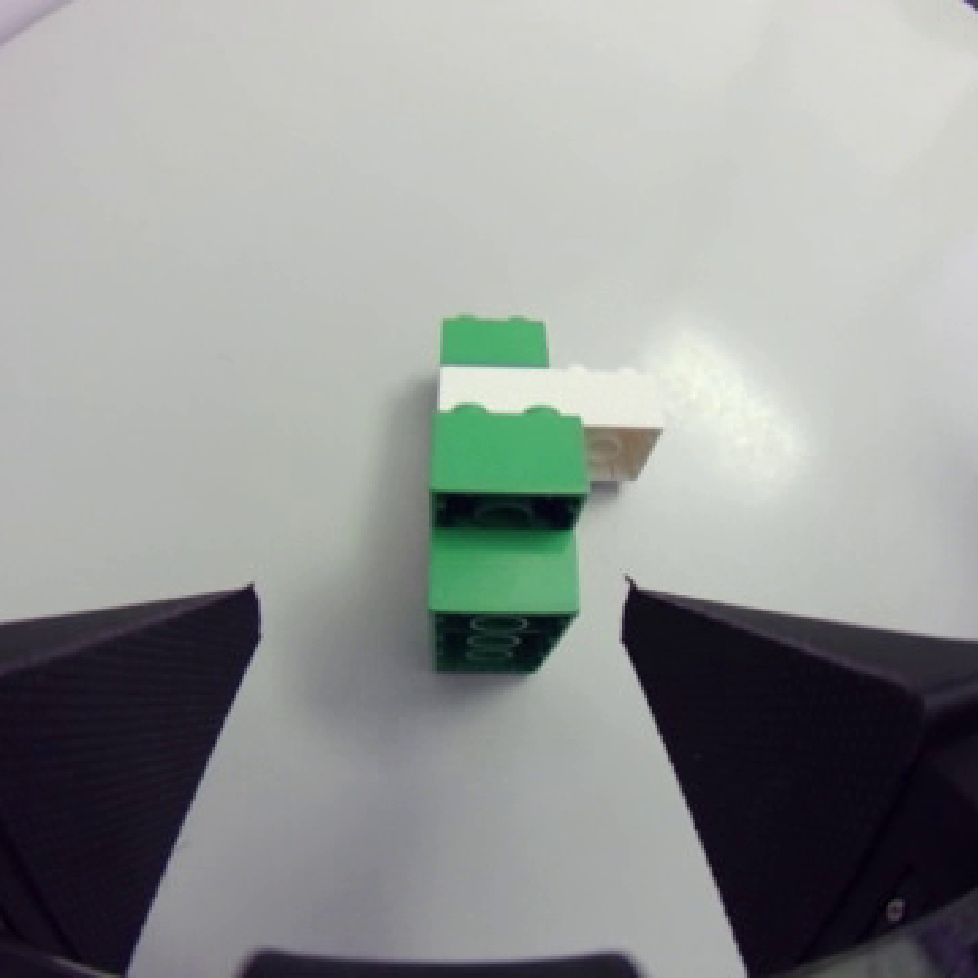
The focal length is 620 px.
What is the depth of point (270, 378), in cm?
21.2
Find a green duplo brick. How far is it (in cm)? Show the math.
Location: (503, 571)
Edges: (430, 600), (577, 600)
Size in the image = 577 - 430 = 147 px
Real size ≈ 3.0 cm
Distance = focal length · real size / size in the image = 620 · 3.0 / 147 = 12.7 cm
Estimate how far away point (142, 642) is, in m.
0.070
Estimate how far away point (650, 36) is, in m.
0.285
